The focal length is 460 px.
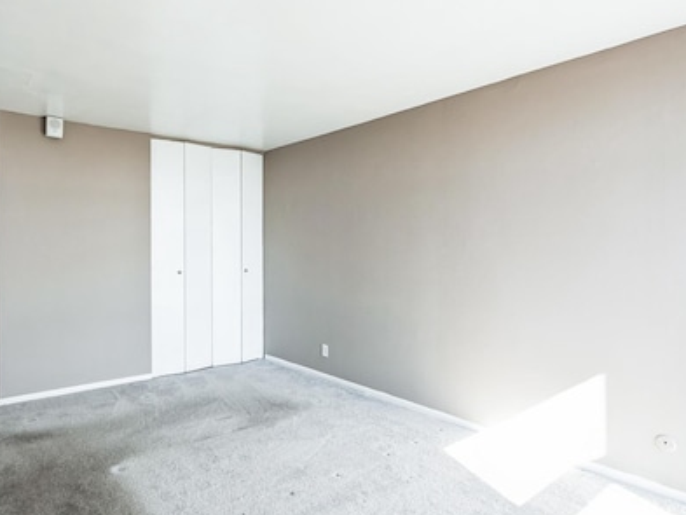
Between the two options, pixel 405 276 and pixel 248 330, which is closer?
pixel 405 276

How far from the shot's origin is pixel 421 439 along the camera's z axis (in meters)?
3.37

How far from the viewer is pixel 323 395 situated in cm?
420

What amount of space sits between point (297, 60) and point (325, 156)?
1.88 m

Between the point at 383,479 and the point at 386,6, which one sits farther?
the point at 383,479

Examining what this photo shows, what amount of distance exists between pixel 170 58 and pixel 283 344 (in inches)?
133

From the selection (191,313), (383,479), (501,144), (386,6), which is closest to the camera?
(386,6)

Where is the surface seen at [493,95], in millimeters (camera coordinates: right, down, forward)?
(1002, -1140, 3438)

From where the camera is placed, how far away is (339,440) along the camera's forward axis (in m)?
3.26

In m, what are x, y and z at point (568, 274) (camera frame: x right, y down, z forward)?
(1.33, 0.10, 3.15)

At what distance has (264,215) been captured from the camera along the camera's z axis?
535 centimetres

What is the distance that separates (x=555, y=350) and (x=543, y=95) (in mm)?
1615

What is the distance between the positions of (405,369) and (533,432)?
39.8 inches

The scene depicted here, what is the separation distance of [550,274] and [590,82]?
46.0 inches

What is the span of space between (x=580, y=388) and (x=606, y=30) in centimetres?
202

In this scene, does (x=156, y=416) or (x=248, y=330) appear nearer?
(x=156, y=416)

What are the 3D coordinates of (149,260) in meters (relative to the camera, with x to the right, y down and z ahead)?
(-1.96, 0.03, 4.38)

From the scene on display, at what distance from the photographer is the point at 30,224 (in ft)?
11.6

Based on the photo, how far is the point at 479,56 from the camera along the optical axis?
2926 millimetres

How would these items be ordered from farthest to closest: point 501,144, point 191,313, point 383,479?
point 191,313
point 501,144
point 383,479

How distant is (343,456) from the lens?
3.03m

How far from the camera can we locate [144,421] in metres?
3.33

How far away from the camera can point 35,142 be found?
3547mm
